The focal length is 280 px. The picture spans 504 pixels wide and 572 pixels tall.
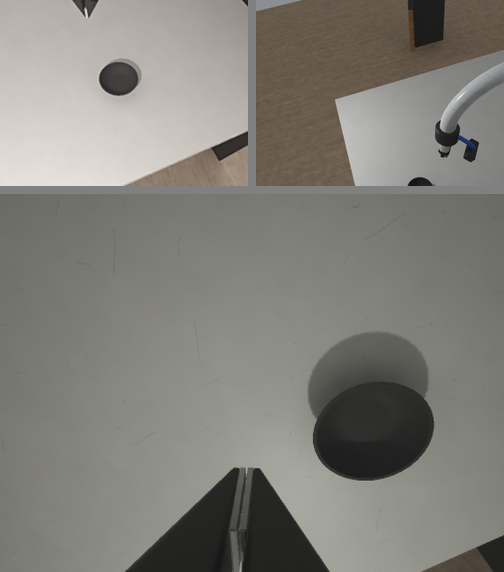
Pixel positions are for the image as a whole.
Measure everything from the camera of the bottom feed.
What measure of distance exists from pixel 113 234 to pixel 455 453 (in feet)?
1.12

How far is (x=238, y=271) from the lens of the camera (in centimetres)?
20.7

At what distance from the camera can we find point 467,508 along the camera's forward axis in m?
0.29

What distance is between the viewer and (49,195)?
196 mm

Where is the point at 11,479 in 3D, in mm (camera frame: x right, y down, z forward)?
(-253, 102, 309)

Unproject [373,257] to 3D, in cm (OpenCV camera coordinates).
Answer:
(8.6, -8.9, 19.6)

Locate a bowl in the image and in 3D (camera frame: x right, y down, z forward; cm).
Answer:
(373,430), at (11.0, 4.3, 25.0)

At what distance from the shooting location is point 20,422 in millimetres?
277

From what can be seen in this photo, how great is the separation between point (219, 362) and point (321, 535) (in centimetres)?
23.2

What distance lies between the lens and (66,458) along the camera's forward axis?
29.2 cm

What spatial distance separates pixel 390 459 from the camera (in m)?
0.25

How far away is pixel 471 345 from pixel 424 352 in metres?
0.04

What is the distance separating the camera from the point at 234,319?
22.1 centimetres

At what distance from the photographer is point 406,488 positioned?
28.1 centimetres
